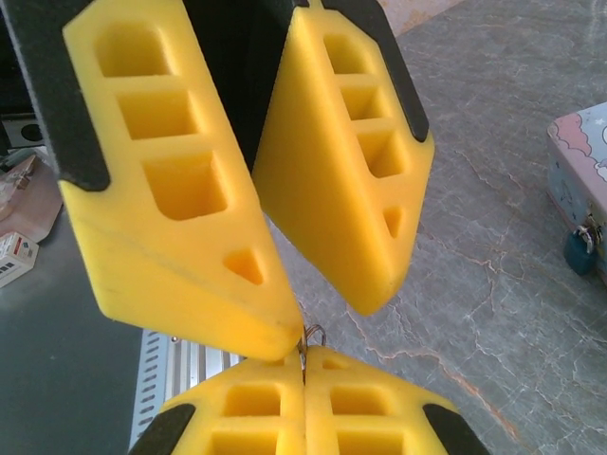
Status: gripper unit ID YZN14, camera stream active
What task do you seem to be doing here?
It looks like I'm handling a small metal item on a ring, possibly a key for the lock on the box.
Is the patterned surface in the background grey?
Yes, it's grey.
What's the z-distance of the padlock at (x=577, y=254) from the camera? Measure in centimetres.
27.6 cm
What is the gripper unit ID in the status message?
The gripper unit ID is YZN14.
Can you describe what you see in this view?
Yellow gripper fingers with black mounts fill much of the view, with a small metal ring near the tips of the lower pair. Behind them is a grey, marbled surface with cracks or veins. A pastel-coloured box with a teal lock-like item hanging on it is at the right edge, and a few small items sit at the left.
